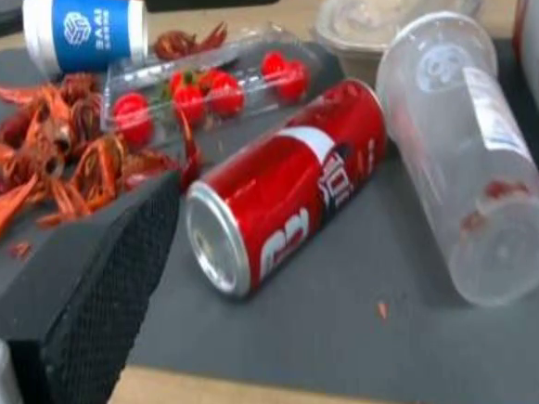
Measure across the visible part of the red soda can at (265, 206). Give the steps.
Actual size: about 12.5 cm
Endpoints: (196, 256), (383, 122)
Apparent size = sqrt((383 - 196)^2 + (256 - 122)^2) = 230 px
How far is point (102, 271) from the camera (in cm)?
8.1
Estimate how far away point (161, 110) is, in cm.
32.1
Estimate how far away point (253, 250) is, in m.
0.21
